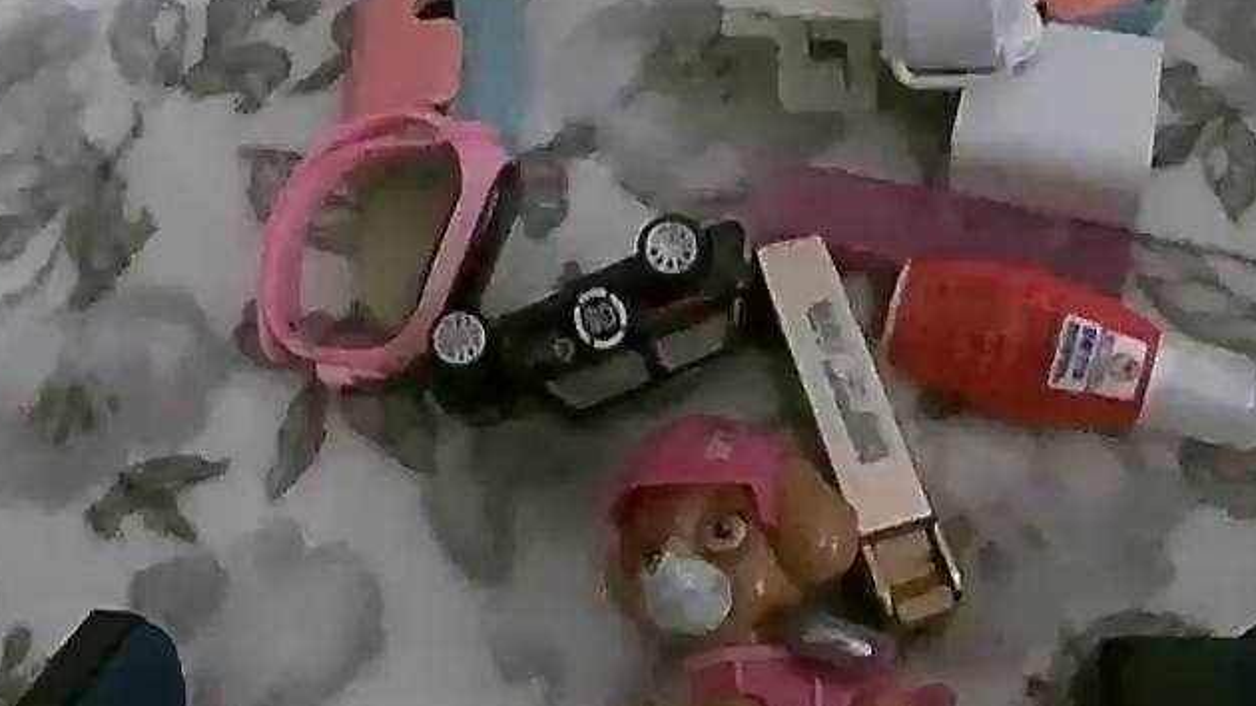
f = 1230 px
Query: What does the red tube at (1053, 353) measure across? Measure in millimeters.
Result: 28
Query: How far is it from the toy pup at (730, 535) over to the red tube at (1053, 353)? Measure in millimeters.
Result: 73
